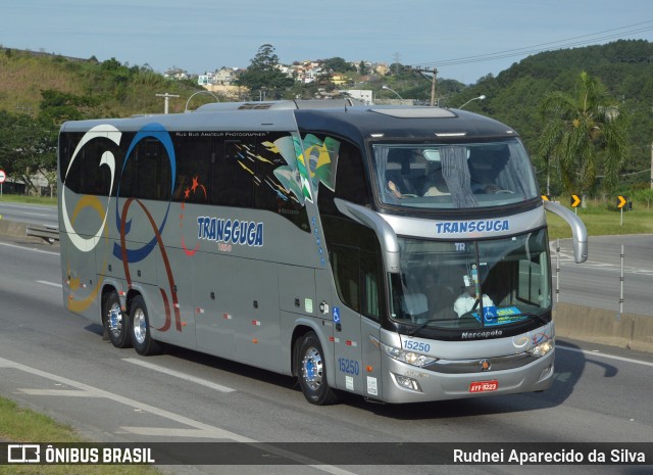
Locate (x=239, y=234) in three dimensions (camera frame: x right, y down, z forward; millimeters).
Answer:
(-1203, -42, 15109)

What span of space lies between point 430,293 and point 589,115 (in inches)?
2329

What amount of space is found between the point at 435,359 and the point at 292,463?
235 cm

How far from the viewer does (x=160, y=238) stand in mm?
17078

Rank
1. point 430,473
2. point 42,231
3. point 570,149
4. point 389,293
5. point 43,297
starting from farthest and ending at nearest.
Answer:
point 570,149 → point 42,231 → point 43,297 → point 389,293 → point 430,473

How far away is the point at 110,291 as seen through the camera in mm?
19062

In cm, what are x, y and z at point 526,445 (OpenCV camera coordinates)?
(211, 219, 1152)

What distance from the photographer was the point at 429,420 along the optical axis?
1294cm

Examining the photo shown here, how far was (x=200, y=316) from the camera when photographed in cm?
1622

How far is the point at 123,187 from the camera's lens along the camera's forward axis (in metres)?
18.3

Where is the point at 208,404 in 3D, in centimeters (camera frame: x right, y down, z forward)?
(-150, 211, 1391)

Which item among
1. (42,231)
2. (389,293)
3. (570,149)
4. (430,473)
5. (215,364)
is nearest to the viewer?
(430,473)

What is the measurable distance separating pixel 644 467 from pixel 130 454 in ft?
16.3

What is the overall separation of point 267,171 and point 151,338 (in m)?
4.45

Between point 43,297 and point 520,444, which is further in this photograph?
point 43,297

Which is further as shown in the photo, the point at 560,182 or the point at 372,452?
the point at 560,182

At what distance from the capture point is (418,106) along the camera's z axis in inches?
557

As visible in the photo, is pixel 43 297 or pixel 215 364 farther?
pixel 43 297

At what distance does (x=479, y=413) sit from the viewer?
13320 millimetres

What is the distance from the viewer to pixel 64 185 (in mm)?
20500

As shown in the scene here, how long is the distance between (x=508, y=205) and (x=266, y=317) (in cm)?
375

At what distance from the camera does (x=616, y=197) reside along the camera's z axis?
71.3 metres

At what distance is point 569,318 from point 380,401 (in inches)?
310
